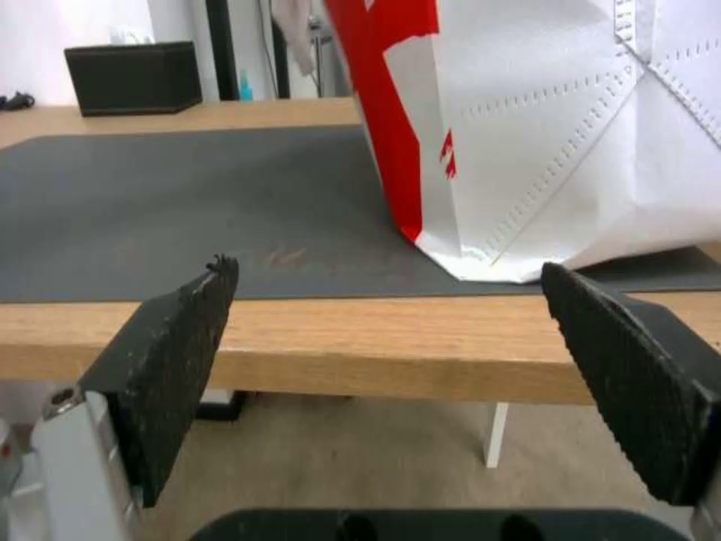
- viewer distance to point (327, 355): 22.3 centimetres
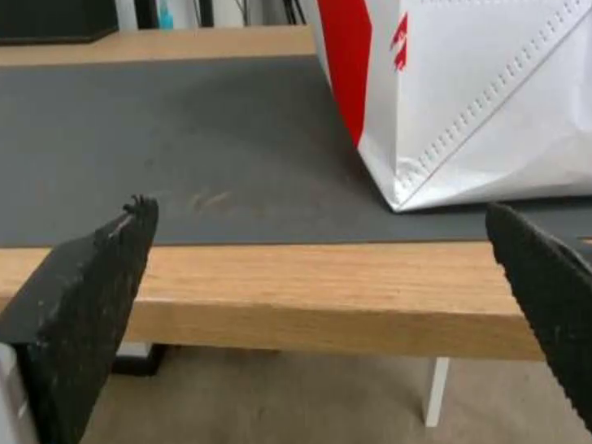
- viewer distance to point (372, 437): 105.1 centimetres
